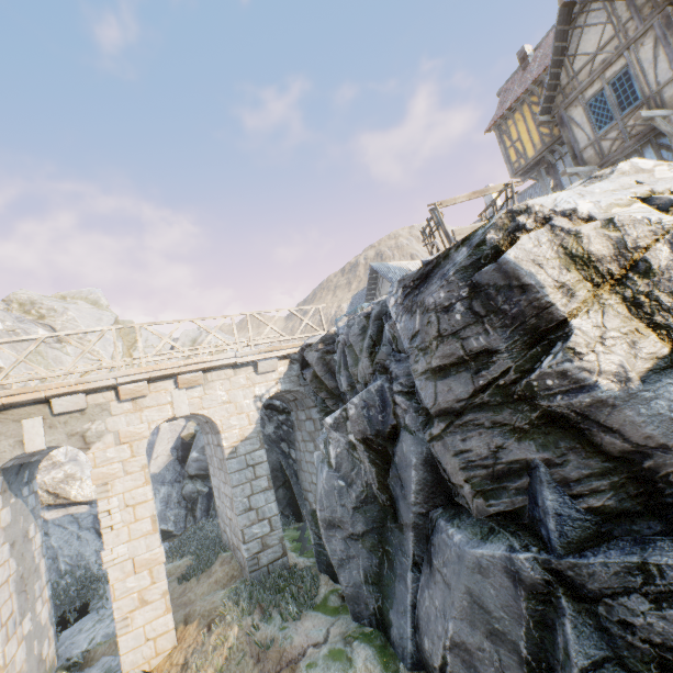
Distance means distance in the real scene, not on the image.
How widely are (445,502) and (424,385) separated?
2071mm

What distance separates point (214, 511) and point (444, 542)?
16.0 meters

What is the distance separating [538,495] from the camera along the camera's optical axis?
15.4ft

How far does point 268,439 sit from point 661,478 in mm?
12076

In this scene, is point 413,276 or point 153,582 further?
point 153,582

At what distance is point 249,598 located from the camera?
27.9ft

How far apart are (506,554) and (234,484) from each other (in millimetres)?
7271

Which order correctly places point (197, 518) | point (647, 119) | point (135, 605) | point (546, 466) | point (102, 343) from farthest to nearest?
point (102, 343) → point (197, 518) → point (647, 119) → point (135, 605) → point (546, 466)

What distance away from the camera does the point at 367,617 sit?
7.26 m

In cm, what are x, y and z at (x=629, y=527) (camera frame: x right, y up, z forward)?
(355, -232, 424)

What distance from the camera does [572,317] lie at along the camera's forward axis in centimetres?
442

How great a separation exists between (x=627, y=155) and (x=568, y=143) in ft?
7.89

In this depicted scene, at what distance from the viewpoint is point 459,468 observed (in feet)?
17.9

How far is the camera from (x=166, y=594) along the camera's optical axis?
845 cm

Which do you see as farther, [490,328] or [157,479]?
[157,479]

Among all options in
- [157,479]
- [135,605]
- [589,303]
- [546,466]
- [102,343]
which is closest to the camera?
[589,303]

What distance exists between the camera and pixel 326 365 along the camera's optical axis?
9975mm

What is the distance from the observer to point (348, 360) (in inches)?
342

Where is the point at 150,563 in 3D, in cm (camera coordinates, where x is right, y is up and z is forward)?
(-444, -545, 841)

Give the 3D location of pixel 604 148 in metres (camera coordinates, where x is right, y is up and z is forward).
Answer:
(9.85, 6.89, 12.91)

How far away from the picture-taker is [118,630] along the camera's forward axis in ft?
25.9

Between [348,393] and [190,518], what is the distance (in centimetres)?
1529

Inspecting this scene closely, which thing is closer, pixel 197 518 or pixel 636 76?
pixel 636 76
